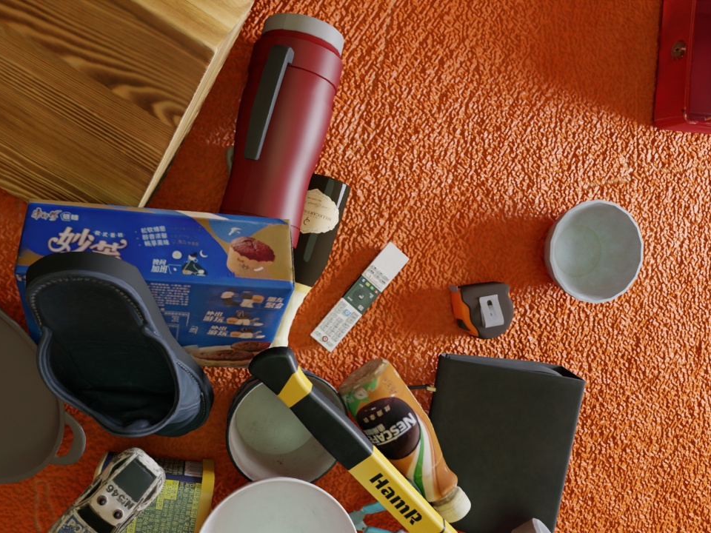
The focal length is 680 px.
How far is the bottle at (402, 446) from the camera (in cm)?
65.1
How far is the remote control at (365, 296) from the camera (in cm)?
68.5
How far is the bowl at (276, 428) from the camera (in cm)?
64.9
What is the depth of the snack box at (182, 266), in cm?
57.4
